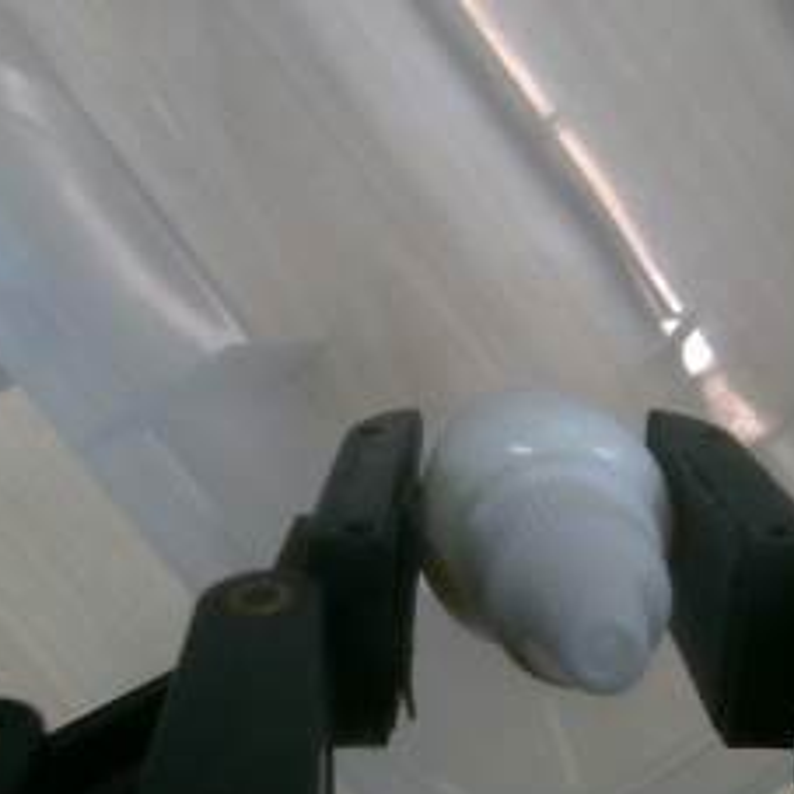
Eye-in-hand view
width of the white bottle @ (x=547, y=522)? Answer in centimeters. 2.8 cm or so.
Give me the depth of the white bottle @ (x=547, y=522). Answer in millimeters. The depth is 77 mm.
